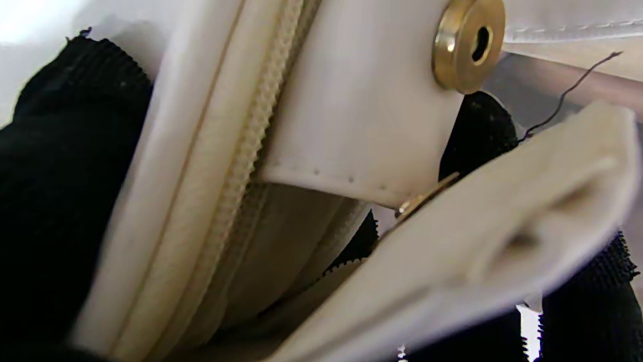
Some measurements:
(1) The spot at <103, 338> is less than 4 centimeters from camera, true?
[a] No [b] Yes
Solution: a
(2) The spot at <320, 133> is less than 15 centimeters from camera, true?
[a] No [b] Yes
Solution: b
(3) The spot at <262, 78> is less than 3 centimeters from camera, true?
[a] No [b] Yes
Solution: a
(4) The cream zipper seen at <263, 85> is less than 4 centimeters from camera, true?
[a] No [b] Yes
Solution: a
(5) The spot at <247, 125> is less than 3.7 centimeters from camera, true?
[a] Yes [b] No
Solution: b
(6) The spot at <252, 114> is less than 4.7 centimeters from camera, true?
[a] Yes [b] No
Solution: b
